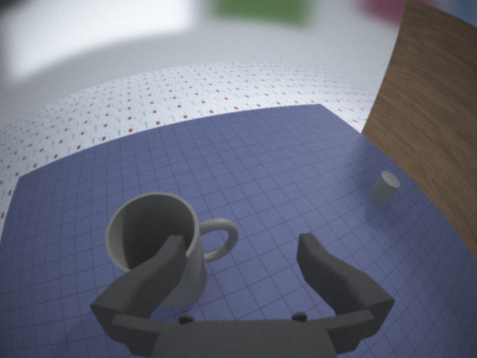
Prompt: Distance the end effector must still advance to draw even with the mug near (151,230)? Roughly is fine.
Response: 69 mm

Prompt: Is the cylinder near (384,187) at a distance of less than 600 mm from the tips of the gripper fingers? (Y/N)
Response: Y

Prompt: How far the fingers are from point (281,160)? Roughly is fine.
Response: 273 mm

Prompt: gripper-frame offset to point (390,246)? Roughly is fine.
Response: right: 230 mm / down: 87 mm / forward: 114 mm

Prompt: What forward distance along the approach axis separates the fingertips from point (144,217)? Roughly is fine.
Response: 57 mm

